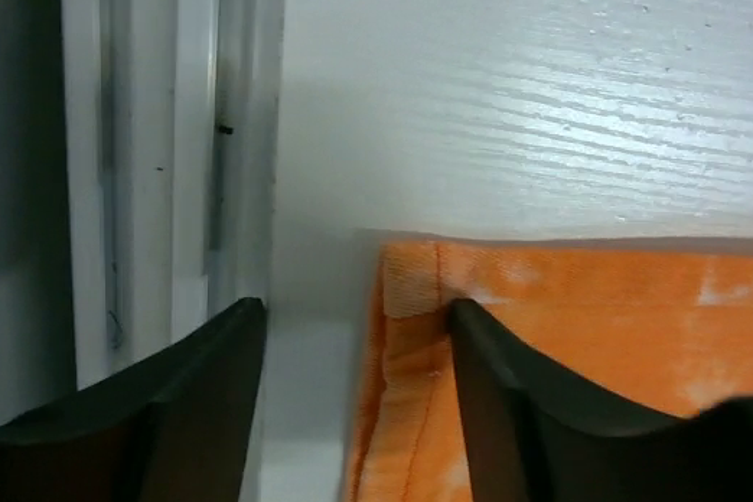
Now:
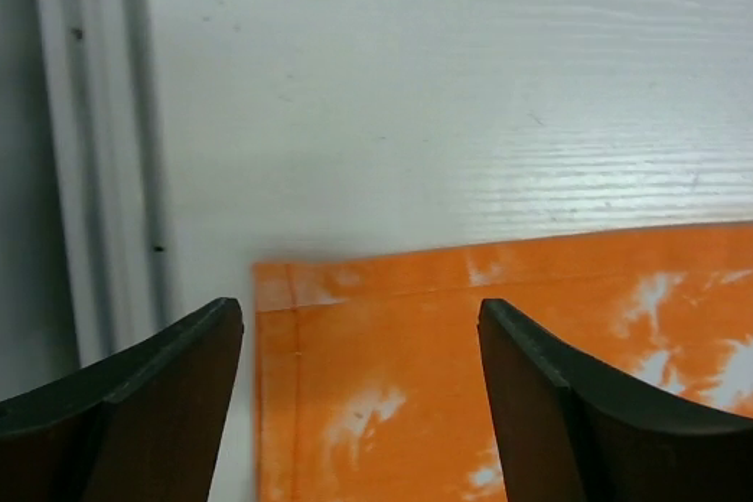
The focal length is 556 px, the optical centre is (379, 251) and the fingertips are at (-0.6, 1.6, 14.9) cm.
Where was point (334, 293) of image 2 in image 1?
[498, 292]
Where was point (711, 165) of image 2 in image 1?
out of view
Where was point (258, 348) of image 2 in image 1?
[377, 365]
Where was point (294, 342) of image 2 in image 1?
[430, 359]
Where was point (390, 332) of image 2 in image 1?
[557, 348]
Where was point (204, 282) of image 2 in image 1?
[300, 247]
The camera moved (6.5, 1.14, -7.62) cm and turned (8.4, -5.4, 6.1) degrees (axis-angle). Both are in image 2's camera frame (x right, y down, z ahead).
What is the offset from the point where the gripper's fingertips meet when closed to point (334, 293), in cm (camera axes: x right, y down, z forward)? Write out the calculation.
Same point in image 1: (498, 292)
Lens distortion: small
Corrected for the turn = (498, 292) rotated by (-8.4, 5.4, -6.1) degrees = (566, 361)
Parallax in x = 566 - 334 = 232 px
Pixels from centre = 566 - 379 = 187 px
Depth = (focal length * move right - pixels from centre * move ahead) / parallax = (556 * 6.5 - 187 * (-7.62)) / 232 = (3614 - (-1424.94)) / 232 = 5038.94 / 232 = 21.7 cm
Right of the camera = (x - centre x) * depth / focal length = (334 - 379) * 21.7 / 556 = -1.8 cm
Down from the camera = (y - centre y) * depth / focal length = (293 - 251) * 21.7 / 556 = 1.6 cm
From the fingertips = (right, down, depth) - fingertips = (-1.8, 1.6, 21.7) - (-0.6, 1.6, 14.9) = (-1.2, 0.0, 6.8) cm
Between the fingers? no
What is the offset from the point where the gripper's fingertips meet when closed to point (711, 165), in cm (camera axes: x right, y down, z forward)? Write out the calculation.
Same point in image 1: out of view, so can't triangulate
Depth: about 21.3 cm
Right of the camera: about 12.9 cm
Down from the camera: about -3.4 cm
From the fingertips = (right, down, depth) - fingertips = (12.9, -3.4, 21.3) - (-0.6, 1.6, 14.9) = (13.5, -5.0, 6.4) cm
Between the fingers? no
